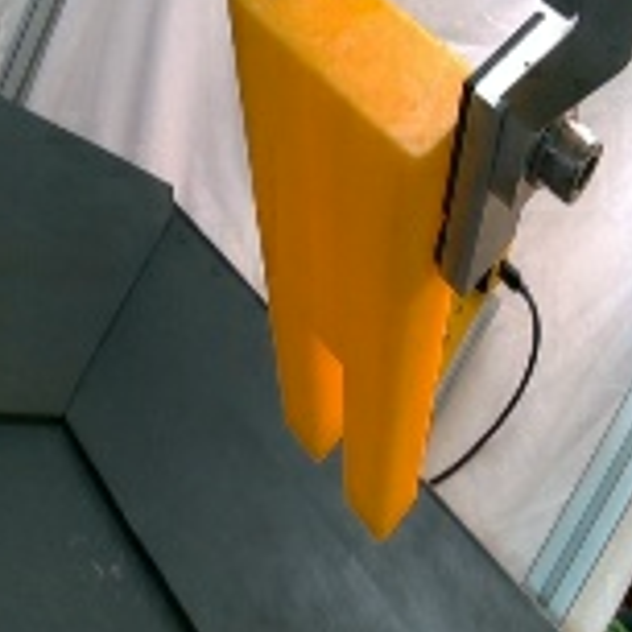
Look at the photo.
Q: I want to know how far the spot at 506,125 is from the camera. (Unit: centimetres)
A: Roughly 9.9 centimetres.
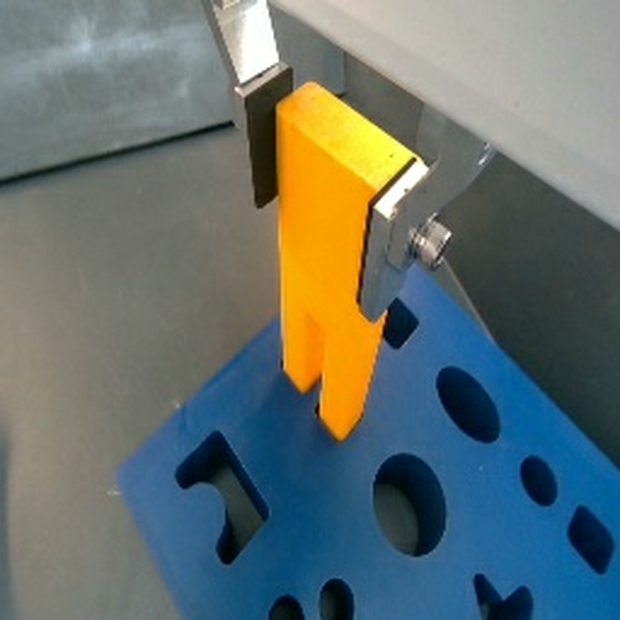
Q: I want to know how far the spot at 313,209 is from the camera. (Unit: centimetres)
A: Roughly 14.3 centimetres.
